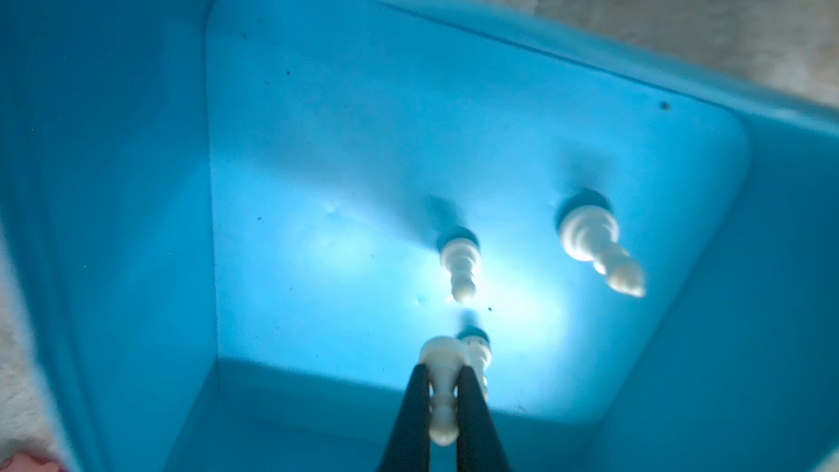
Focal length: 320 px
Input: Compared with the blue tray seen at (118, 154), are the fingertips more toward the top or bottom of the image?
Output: bottom
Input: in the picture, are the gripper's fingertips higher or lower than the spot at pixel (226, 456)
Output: higher
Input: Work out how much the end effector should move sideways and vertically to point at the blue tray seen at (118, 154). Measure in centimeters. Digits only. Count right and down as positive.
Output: [-7.3, -6.4]
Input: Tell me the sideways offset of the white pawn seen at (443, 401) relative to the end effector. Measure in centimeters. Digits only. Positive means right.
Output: 0.2
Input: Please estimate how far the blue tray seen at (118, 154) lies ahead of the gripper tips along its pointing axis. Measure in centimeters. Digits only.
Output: 0.9
